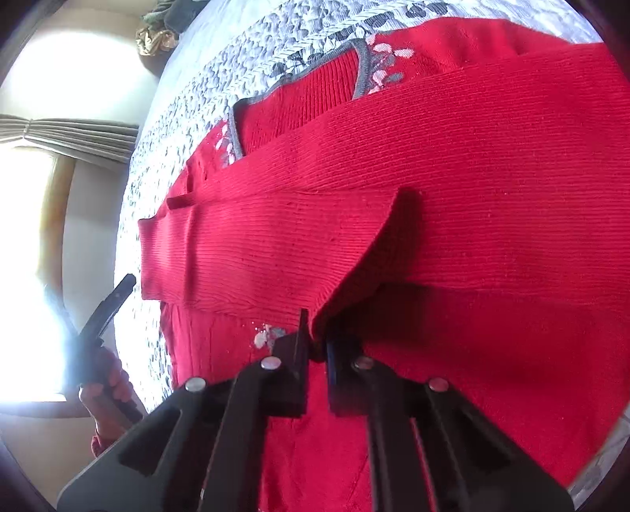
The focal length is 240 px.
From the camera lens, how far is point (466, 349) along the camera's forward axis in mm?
84

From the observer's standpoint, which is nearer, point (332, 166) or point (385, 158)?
point (385, 158)

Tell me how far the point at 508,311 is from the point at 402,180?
0.08 metres

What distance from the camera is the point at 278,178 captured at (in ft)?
0.55

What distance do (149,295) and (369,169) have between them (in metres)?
0.34

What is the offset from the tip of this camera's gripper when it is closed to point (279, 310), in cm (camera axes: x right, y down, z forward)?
(-2.4, -0.4, 2.2)

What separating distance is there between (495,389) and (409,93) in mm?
154

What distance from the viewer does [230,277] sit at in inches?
7.11

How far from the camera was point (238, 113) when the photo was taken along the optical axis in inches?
8.87

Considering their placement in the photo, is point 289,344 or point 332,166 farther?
point 332,166

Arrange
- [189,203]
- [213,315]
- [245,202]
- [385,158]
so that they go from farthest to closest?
[189,203] > [213,315] > [245,202] > [385,158]

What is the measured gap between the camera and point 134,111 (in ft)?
3.12

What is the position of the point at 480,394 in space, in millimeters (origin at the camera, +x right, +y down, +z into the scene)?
(71, 58, 74)

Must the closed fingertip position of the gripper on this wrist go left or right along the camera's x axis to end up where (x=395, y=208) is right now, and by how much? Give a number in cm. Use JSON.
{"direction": "right", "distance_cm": 3.5}

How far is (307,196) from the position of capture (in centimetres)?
14.1

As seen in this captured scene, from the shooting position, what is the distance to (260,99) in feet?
0.67

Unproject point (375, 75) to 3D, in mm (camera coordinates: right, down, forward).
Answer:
(39, -120, 122)

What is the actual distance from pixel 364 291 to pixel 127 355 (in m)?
0.67

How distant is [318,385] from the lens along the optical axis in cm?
13.1

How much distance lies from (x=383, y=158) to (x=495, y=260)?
2.95 inches

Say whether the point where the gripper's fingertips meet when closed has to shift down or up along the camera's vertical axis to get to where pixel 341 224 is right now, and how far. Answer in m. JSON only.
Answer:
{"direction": "up", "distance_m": 0.055}

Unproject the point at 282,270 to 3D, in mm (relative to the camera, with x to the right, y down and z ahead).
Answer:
(-21, 7, 149)

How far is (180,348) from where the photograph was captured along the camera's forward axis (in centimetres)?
25.1

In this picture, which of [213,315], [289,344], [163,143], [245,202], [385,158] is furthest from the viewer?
[163,143]

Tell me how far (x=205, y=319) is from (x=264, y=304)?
3.83 inches

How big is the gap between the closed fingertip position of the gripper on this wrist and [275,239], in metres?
0.06

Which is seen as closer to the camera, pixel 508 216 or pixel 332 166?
pixel 508 216
